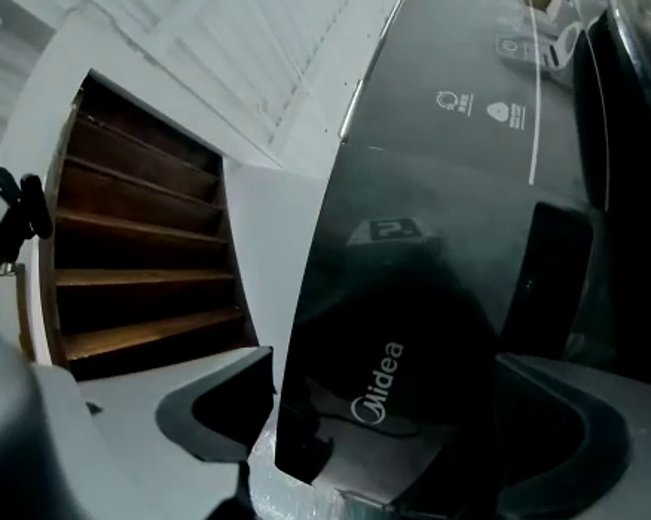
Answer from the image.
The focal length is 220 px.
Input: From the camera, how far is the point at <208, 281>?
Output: It's roughly 147.1 centimeters from the lens.
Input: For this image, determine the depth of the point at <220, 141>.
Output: Around 163.0 centimeters.
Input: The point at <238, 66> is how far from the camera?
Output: Looks like 163.5 centimeters.
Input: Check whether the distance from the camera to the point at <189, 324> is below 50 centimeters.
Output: No.
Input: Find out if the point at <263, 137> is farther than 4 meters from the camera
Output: No.
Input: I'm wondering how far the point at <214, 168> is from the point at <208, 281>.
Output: Somewhere around 100.6 centimeters.
